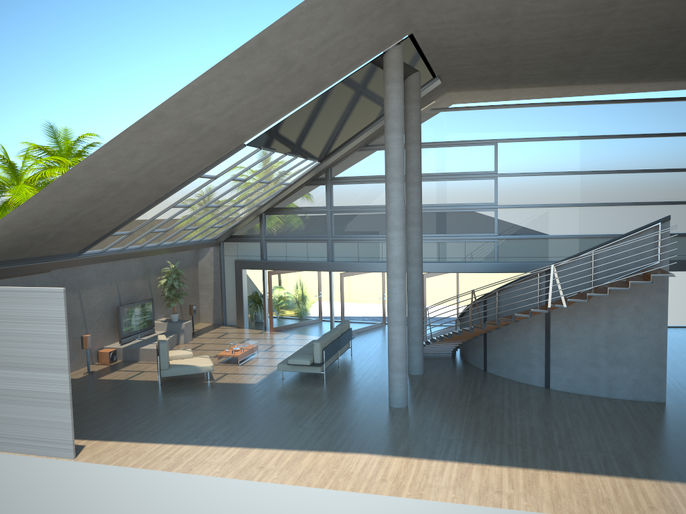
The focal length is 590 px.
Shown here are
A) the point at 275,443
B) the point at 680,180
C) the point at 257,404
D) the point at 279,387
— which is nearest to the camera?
the point at 275,443

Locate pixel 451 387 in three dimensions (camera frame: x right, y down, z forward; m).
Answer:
(2.35, 2.82, 12.84)

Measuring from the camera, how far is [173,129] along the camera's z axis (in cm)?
954

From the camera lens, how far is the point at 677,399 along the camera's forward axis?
11706mm

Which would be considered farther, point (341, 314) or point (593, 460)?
point (341, 314)

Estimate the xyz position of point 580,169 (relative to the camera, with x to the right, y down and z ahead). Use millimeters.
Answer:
(6631, -2441, 16589)

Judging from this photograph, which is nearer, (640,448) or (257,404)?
(640,448)

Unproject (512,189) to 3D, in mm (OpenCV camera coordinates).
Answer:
(4807, -1913, 16881)

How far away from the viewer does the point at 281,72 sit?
9.61m

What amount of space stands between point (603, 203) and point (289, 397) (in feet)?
34.0

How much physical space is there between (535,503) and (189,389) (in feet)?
26.0

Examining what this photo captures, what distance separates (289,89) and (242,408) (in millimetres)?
6189

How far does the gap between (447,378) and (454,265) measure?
448cm

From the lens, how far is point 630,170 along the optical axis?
16413 millimetres

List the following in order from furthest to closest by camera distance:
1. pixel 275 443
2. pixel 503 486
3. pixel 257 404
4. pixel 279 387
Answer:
1. pixel 279 387
2. pixel 257 404
3. pixel 275 443
4. pixel 503 486

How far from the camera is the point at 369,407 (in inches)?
458

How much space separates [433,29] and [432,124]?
644 centimetres

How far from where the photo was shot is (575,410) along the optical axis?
11.2 meters

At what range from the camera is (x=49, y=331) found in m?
9.40

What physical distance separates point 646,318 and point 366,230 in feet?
28.1

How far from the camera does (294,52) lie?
9.15 metres

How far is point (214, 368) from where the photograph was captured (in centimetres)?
1480
